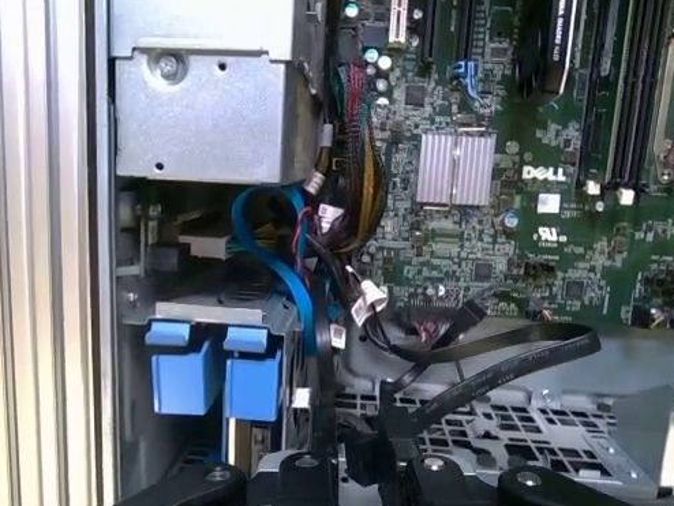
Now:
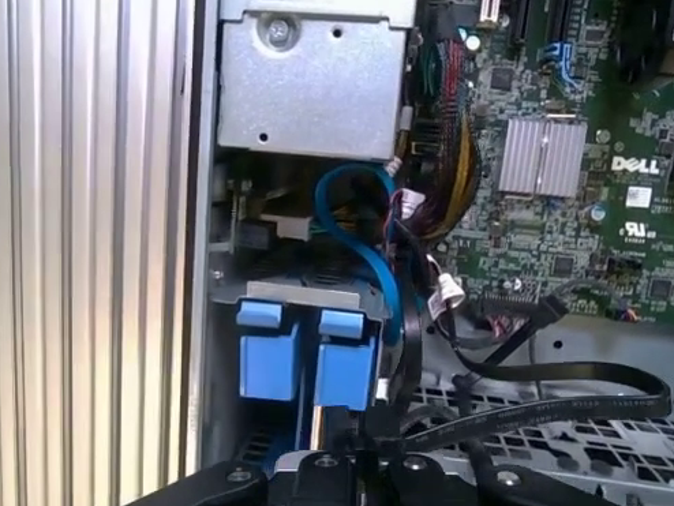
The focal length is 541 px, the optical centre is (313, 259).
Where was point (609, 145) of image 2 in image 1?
[518, 155]
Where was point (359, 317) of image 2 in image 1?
[263, 332]
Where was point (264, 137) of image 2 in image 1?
[159, 166]
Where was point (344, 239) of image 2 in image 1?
[261, 256]
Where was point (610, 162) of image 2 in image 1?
[521, 172]
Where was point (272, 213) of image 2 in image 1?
[190, 234]
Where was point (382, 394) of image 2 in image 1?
[304, 403]
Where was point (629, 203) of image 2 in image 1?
[540, 210]
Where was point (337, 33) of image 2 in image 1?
[222, 66]
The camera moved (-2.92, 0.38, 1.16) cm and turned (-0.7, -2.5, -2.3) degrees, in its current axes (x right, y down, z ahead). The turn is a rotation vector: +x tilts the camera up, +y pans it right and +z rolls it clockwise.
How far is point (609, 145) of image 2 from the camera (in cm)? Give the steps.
Same point in image 1: (518, 155)
Lens distortion: small
Corrected for the turn = (518, 155) rotated by (0.7, 2.5, 2.3) degrees = (550, 155)
Shift in x = 550 − 609 = -59 px
Pixels from centre = 550 − 313 = 237 px
Depth = (focal length × move right − pixels from centre × move ahead) / shift = (541 × (-2.92) − 237 × 1.16) / (-59) = (-1579.72 − 274.92) / (-59) = -1854.64 / (-59) = 31.4 cm
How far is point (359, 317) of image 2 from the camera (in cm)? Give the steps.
Same point in image 1: (263, 332)
Lens distortion: small
Corrected for the turn = (263, 332) rotated by (0.7, 2.5, 2.3) degrees = (284, 323)
Shift in x = 284 − 359 = -75 px
Pixels from centre = 284 − 313 = -29 px
Depth = (focal length × move right − pixels from centre × move ahead) / shift = (541 × (-2.92) − (-29) × 1.16) / (-75) = (-1579.72 − (-33.64)) / (-75) = -1546.08 / (-75) = 20.6 cm
